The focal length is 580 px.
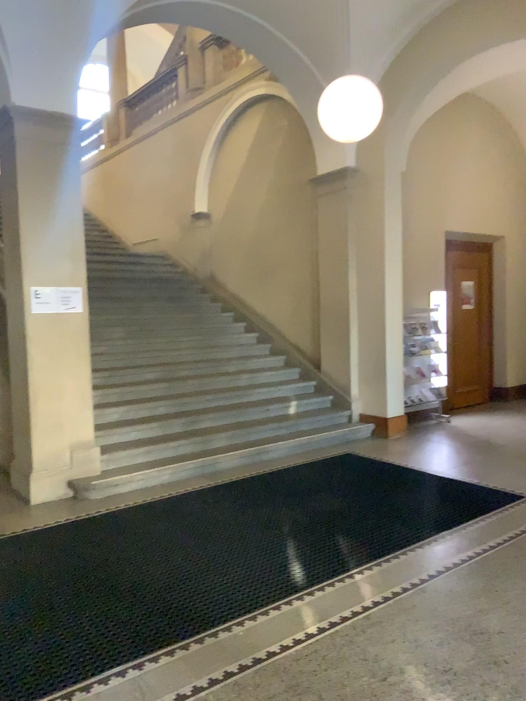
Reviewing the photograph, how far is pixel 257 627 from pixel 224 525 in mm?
1376

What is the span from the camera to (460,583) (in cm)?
327

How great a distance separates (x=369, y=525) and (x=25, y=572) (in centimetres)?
229

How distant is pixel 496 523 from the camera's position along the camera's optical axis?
4113mm

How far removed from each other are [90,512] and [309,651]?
2493 mm

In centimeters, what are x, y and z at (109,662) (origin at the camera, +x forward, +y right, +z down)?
(260, -68, 143)

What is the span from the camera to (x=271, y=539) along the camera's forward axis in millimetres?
3965

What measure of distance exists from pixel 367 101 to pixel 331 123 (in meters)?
0.32

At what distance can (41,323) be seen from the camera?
4.97m

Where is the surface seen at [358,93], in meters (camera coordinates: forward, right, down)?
(4.55, 0.76, -1.95)

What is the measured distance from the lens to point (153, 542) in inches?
156

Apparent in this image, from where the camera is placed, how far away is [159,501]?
16.0ft

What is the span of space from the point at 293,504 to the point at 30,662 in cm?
245

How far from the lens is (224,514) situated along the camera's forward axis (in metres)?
4.47

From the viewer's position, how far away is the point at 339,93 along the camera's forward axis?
14.9 feet

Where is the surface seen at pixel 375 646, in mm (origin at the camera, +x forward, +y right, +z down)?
(2697, 525, 1404)

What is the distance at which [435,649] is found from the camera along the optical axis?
8.73ft
